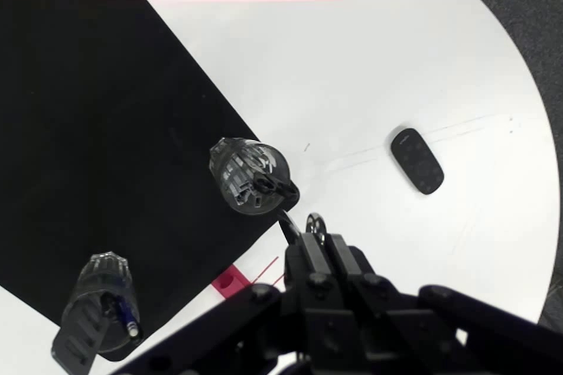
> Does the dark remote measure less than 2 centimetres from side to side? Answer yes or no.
no
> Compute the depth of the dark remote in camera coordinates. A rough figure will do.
64 centimetres
